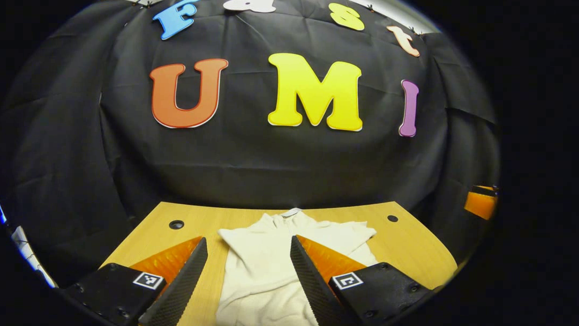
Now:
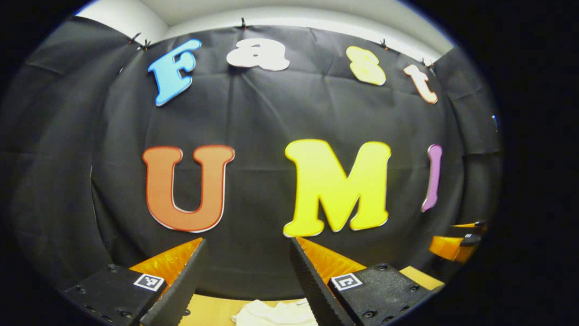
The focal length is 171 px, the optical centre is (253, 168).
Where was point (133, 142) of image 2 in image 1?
[141, 67]
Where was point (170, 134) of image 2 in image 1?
[173, 57]
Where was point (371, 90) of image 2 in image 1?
[349, 32]
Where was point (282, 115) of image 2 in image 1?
[267, 37]
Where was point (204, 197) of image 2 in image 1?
[202, 95]
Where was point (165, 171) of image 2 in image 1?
[170, 81]
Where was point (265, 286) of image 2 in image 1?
[253, 180]
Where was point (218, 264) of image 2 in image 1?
[213, 157]
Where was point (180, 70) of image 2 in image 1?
[183, 15]
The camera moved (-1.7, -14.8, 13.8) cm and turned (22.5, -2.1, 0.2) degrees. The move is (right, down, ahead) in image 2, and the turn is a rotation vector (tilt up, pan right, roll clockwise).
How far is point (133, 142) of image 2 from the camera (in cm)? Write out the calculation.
Match in image 1: (141, 67)
Lens distortion: too large to triangulate
Estimated depth ≈ 48.6 cm
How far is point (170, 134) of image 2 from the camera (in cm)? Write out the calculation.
Match in image 1: (173, 57)
Lens distortion: too large to triangulate
Estimated depth ≈ 50.2 cm
